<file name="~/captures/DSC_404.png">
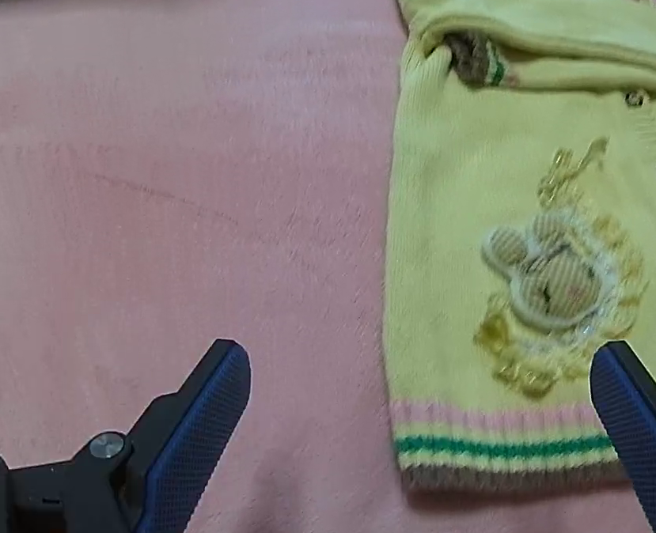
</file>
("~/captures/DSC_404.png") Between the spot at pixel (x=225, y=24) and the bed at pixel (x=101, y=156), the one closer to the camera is the bed at pixel (x=101, y=156).
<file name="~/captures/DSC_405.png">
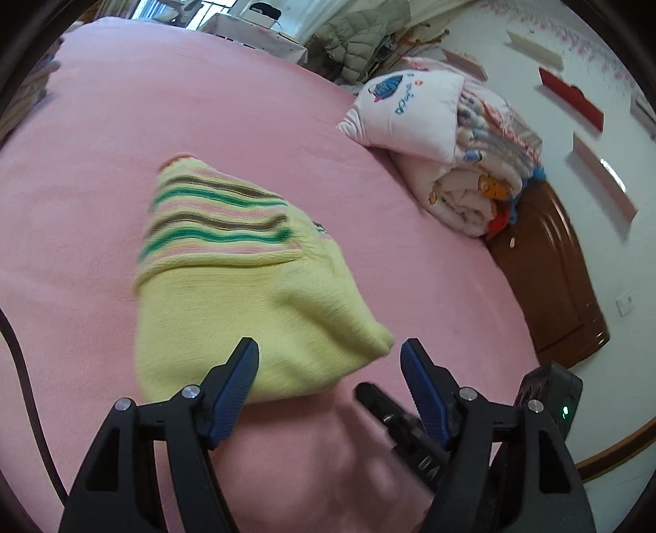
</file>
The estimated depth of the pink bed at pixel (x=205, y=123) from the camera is 30.8 centimeters.
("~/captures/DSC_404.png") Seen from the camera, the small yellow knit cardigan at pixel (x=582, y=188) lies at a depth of 21.8 centimeters.
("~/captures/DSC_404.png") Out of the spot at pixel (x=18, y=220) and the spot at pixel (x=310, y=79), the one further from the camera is the spot at pixel (x=310, y=79).
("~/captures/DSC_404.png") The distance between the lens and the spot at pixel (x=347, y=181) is 23.0 centimeters.
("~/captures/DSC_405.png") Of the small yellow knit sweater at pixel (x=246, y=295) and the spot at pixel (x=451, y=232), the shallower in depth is the small yellow knit sweater at pixel (x=246, y=295).
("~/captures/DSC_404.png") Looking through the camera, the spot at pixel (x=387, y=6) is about 30.6 centimeters away.
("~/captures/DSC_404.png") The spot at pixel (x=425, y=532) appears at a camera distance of 15.6 centimeters.
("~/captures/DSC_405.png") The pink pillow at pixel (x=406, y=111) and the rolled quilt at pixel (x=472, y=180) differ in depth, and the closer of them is the pink pillow.
